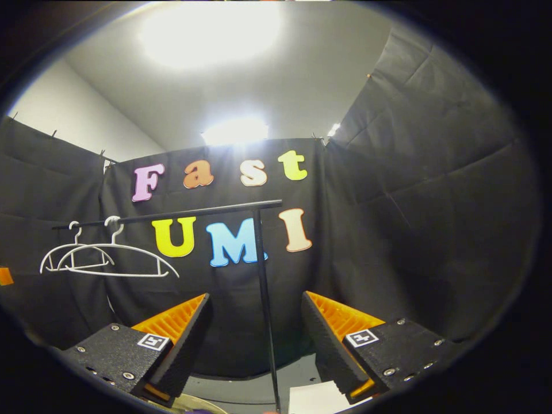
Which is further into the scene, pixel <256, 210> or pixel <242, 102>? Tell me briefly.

For pixel <256, 210> versus pixel <242, 102>, the deeper object is pixel <242, 102>.

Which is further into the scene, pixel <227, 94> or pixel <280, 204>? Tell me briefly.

For pixel <227, 94> versus pixel <280, 204>, the deeper object is pixel <227, 94>.

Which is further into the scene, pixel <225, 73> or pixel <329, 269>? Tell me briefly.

For pixel <225, 73> versus pixel <329, 269>, the deeper object is pixel <225, 73>.

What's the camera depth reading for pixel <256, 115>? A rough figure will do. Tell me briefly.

Pixel <256, 115> lies at roughly 9 feet from the camera.

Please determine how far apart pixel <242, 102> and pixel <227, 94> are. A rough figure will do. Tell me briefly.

A string stretched from pixel <242, 102> to pixel <227, 94> would measure 1 foot.

